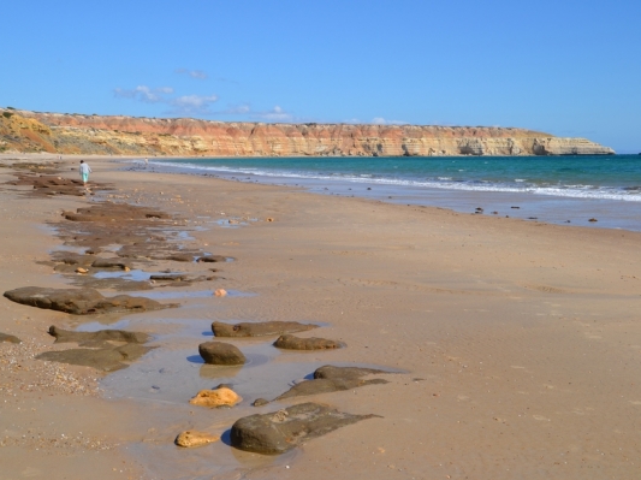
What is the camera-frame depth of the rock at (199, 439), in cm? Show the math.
Edge pixels: (174, 438), (219, 438)
Real size parallel to the image plane ≈ 26.5 cm
Size in the image = 219 - 174 = 45 px
Focal length ≈ 690 px
Distance from the camera = focal length × real size / size in the image = 690 × 26.5 / 45 = 406.3 cm
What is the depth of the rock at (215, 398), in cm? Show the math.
Edge pixels: (189, 401), (241, 398)
Real size parallel to the image plane ≈ 36.0 cm
Size in the image = √((241 - 189)² + (401 - 398)²) = 52 px
Distance from the camera = focal length × real size / size in the image = 690 × 36.0 / 52 = 477.7 cm
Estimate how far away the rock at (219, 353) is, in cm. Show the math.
Edge pixels: (198, 352), (244, 354)
Real size parallel to the image plane ≈ 37.7 cm
Size in the image = √((244 - 198)² + (354 - 352)²) = 46 px
Distance from the camera = focal length × real size / size in the image = 690 × 37.7 / 46 = 565.5 cm
